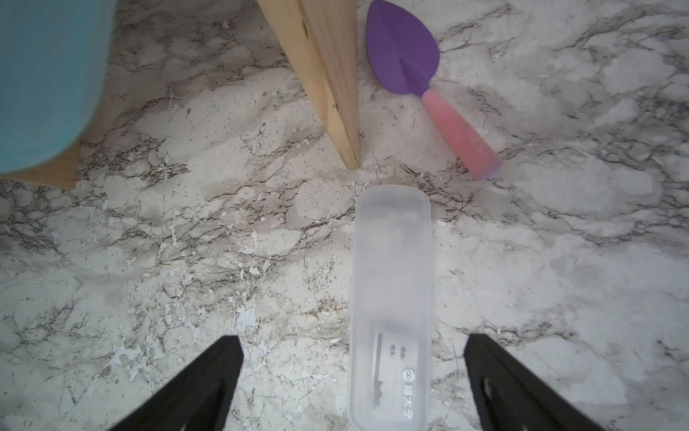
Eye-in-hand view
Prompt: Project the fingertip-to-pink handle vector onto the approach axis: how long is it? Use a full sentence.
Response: The approach-axis offset between the TCP and the pink handle is 16.4 centimetres.

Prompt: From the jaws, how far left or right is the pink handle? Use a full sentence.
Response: Taken left-right from the claw, the pink handle is located 10.7 centimetres to the right.

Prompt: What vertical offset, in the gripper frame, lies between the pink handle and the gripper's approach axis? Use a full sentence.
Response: In the wrist camera image, the vertical offset of the pink handle from the gripper's pointing line is 4.5 centimetres up.

